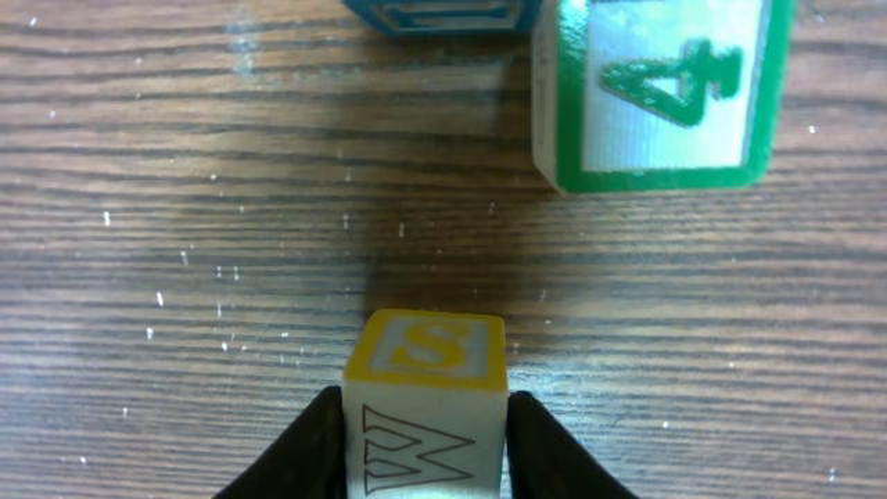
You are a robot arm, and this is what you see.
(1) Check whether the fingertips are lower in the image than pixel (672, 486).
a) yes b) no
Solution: b) no
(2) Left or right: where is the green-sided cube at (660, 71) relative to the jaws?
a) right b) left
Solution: a) right
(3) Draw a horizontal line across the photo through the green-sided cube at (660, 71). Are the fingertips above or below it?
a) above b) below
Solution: b) below
